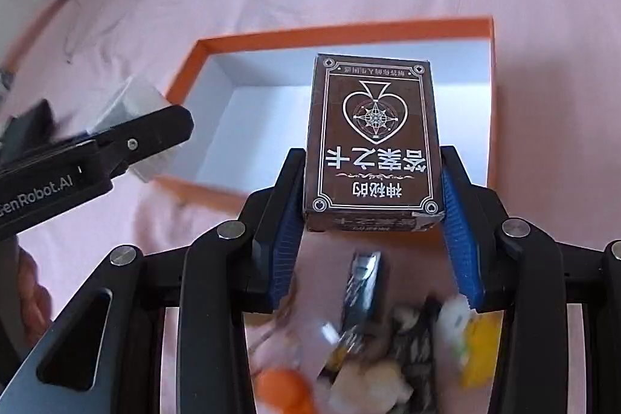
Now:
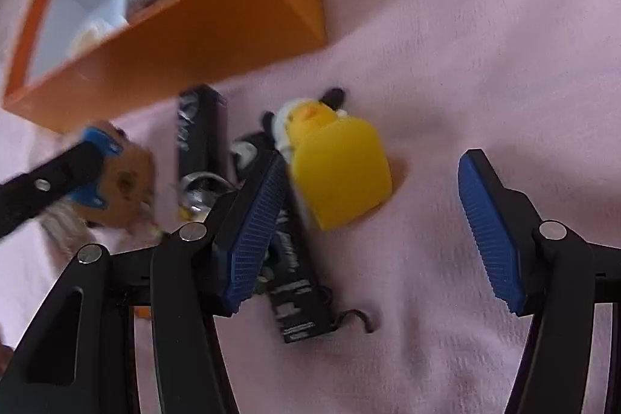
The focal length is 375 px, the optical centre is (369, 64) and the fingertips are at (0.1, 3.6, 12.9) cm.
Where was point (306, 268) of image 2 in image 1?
[432, 406]
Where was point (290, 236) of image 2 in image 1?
[431, 387]
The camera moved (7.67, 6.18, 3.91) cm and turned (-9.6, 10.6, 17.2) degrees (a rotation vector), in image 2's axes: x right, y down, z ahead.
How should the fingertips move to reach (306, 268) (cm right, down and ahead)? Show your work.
Same point in image 1: (432, 406)
Lens distortion: too large to triangulate
Estimated depth: about 12.0 cm
Right of the camera: about -2.3 cm
Down from the camera: about 7.4 cm
Offset = (right, down, depth) - fingertips = (-2.3, 7.4, 12.0) - (0.1, 3.6, 12.9) = (-2.4, 3.8, -0.9) cm
Between the fingers? no
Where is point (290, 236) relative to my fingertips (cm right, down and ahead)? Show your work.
Same point in image 1: (431, 387)
Lens distortion: too large to triangulate
Estimated depth: about 12.7 cm
Right of the camera: about -2.9 cm
Down from the camera: about 6.4 cm
Offset = (right, down, depth) - fingertips = (-2.9, 6.4, 12.7) - (0.1, 3.6, 12.9) = (-3.0, 2.8, -0.2) cm
Between the fingers? no
